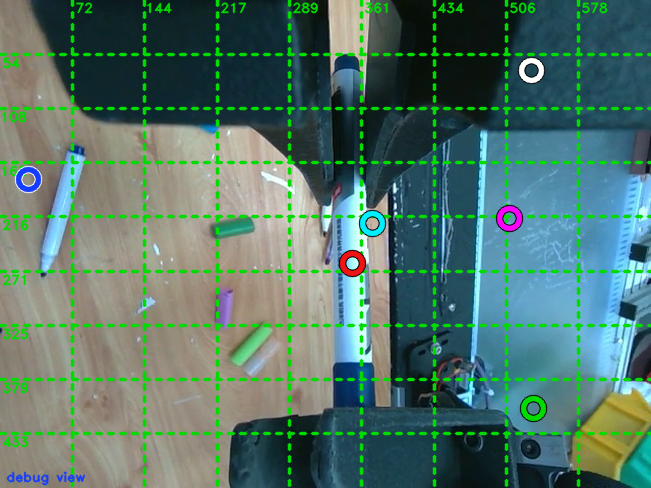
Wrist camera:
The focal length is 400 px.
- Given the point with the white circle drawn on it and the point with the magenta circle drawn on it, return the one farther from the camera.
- the point with the magenta circle drawn on it
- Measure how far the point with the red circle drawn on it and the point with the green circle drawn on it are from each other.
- roughly 66.7 cm
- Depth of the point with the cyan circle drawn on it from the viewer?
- roughly 38.0 cm
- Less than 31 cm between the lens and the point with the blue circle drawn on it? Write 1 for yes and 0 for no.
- 1
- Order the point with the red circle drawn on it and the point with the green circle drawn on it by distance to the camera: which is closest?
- the point with the red circle drawn on it
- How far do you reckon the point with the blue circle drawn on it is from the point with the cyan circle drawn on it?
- roughly 26.7 cm
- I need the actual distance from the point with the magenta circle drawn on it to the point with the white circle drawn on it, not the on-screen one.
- roughly 49.3 cm
